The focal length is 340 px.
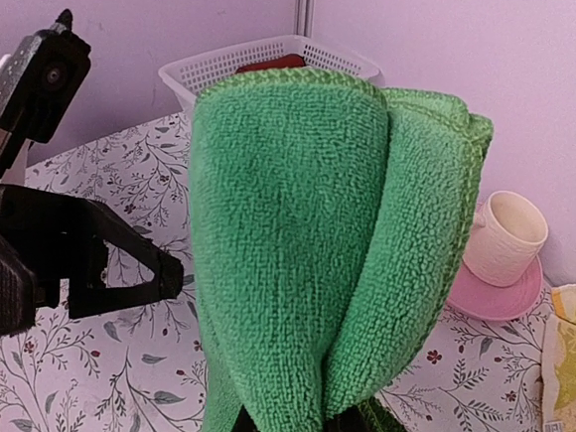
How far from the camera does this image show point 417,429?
265 mm

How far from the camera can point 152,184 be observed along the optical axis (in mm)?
491

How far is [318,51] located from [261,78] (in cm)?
67.4

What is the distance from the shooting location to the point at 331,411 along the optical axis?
0.07 meters

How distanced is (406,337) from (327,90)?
0.06m

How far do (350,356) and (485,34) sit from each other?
1.593ft

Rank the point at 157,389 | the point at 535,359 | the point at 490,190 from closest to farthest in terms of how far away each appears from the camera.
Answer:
1. the point at 157,389
2. the point at 535,359
3. the point at 490,190

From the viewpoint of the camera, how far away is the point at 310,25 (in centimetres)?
70.0

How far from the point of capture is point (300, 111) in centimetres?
8.0

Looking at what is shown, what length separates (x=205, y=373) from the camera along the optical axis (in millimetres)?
304

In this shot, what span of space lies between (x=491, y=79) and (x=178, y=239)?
1.576ft

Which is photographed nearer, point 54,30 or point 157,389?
point 54,30

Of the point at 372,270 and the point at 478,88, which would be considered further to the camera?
the point at 478,88

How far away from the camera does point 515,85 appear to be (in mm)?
360

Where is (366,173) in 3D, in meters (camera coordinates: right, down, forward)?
(0.019, -0.010, 0.079)

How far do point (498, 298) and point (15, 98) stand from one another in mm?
483

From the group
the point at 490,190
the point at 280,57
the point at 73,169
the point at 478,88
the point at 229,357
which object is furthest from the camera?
the point at 280,57

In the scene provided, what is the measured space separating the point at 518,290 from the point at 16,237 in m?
0.50

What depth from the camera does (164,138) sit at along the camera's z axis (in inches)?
22.69

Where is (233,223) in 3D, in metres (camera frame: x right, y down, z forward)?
(-0.012, 0.002, 0.074)

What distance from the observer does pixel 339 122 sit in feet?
0.26

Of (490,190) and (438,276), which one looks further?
(490,190)

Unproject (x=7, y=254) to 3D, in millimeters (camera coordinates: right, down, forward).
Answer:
(-71, 9, 65)
